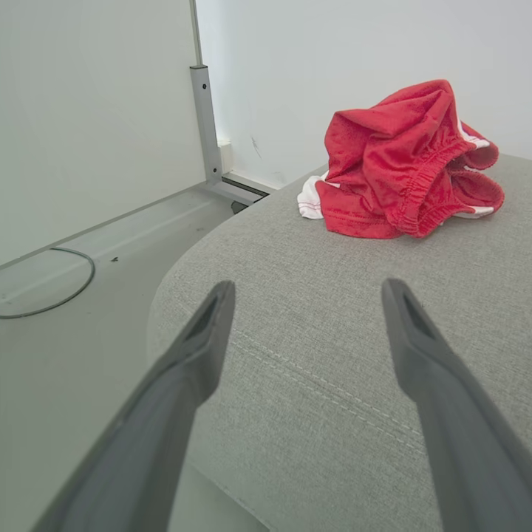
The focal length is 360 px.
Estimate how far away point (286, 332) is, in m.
0.266
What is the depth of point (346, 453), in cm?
23.5
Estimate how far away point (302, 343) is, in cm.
25.8
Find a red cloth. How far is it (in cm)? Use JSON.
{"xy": [400, 152], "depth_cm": 28.5}
